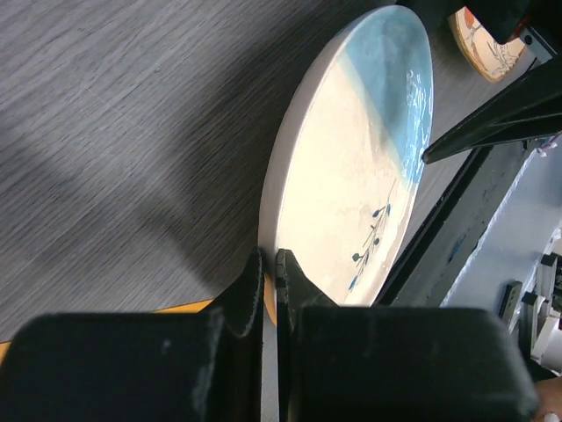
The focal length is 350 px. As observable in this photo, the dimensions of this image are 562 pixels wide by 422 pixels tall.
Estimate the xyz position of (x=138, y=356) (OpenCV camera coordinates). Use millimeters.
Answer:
(-13, 13, 31)

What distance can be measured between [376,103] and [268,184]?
0.110 meters

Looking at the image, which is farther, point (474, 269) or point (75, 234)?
point (474, 269)

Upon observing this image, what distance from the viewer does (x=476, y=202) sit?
0.434m

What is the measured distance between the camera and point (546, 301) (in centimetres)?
81.3

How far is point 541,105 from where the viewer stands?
6.87 inches

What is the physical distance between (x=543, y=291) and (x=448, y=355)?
102.3cm

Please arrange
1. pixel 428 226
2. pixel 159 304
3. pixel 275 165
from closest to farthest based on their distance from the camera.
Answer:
pixel 275 165 → pixel 159 304 → pixel 428 226

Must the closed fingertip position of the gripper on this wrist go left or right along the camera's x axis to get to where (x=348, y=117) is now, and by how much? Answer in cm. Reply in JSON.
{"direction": "right", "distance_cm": 4.1}

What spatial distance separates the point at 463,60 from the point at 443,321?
1.199 feet

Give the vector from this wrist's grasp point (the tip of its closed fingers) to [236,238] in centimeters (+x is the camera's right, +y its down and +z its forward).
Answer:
(-2.3, -0.3, 4.9)

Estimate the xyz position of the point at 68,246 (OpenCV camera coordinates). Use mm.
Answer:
(-88, 14, 141)

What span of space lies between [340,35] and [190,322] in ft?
0.546

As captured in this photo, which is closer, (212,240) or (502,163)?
(212,240)

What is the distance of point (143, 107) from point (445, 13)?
197 mm

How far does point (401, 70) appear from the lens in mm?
221

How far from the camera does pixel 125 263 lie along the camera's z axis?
15.9cm

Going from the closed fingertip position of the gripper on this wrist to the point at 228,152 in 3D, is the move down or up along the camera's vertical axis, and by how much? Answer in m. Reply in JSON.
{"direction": "up", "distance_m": 0.050}

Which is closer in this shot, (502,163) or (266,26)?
(266,26)

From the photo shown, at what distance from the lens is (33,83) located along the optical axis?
121 mm

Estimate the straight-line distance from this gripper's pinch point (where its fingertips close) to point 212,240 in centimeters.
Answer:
5.2

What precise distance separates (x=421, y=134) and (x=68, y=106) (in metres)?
0.238

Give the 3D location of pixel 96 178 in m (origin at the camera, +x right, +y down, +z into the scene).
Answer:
(-0.077, -0.014, 0.142)

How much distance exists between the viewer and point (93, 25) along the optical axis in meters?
0.128

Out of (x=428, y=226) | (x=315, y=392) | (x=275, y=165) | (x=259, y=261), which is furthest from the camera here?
(x=428, y=226)

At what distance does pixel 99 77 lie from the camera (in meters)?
0.134

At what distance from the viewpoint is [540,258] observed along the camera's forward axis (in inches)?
31.41
